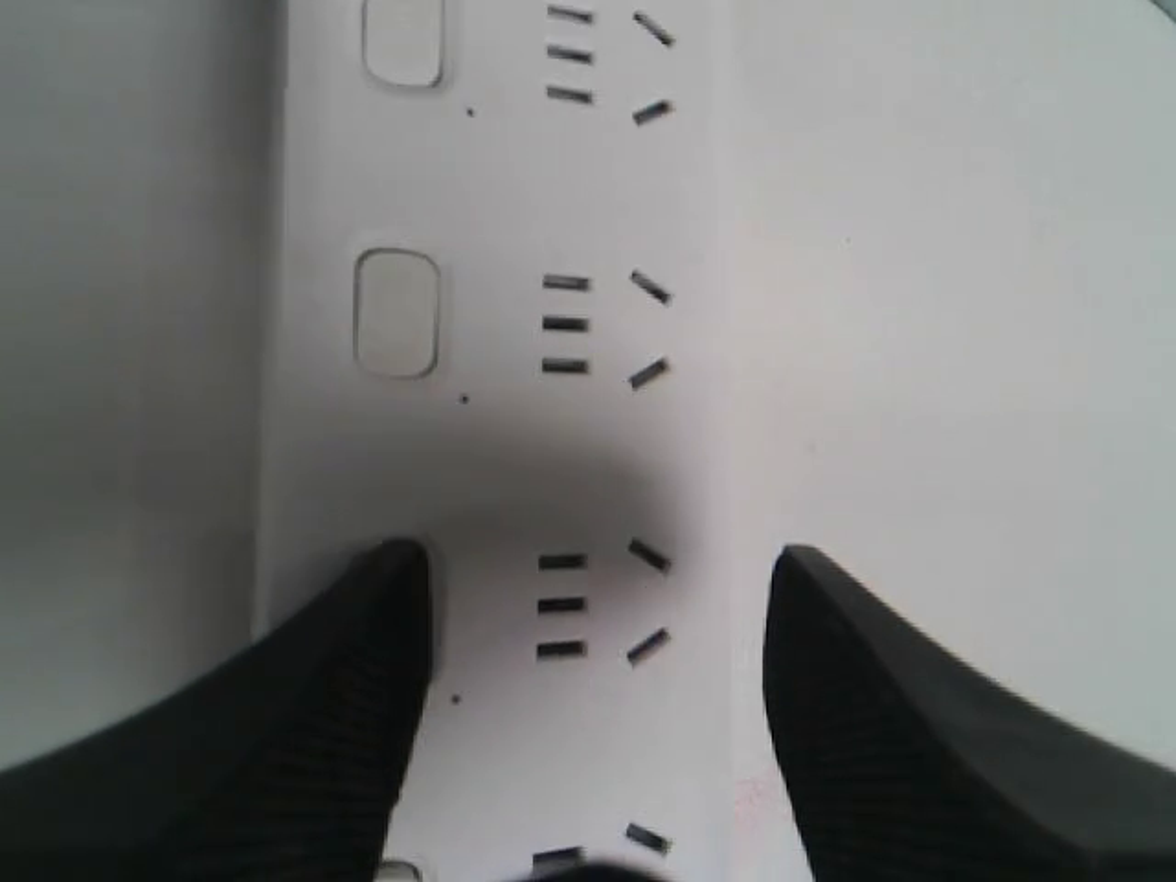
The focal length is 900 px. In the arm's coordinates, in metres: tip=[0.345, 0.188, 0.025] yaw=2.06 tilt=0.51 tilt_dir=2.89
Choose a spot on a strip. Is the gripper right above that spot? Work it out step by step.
Strip: at (658, 638)
Spot straight below the gripper: (572, 640)
Error right in the picture: about 0.013 m
Error up in the picture: about -0.001 m
Picture right, in the arm's axes = (cos(yaw), sin(yaw)) = (cos(2.06), sin(2.06)) = (-0.470, 0.883)
Picture up, in the arm's axes = (-sin(yaw), cos(yaw)) = (-0.883, -0.470)
Move = error right * picture right + error up * picture up = 0.013 * (-0.470, 0.883) + (-0.001) * (-0.883, -0.470) = (-0.005, 0.012) m
Goal = tip + move = (0.345, 0.188) + (-0.005, 0.012) = (0.340, 0.200) m
Length of the move = sqrt((-0.005)^2 + 0.012^2) = 0.013 m
Lined up (within 0.02 m)? 0.013 < 0.02, so yes
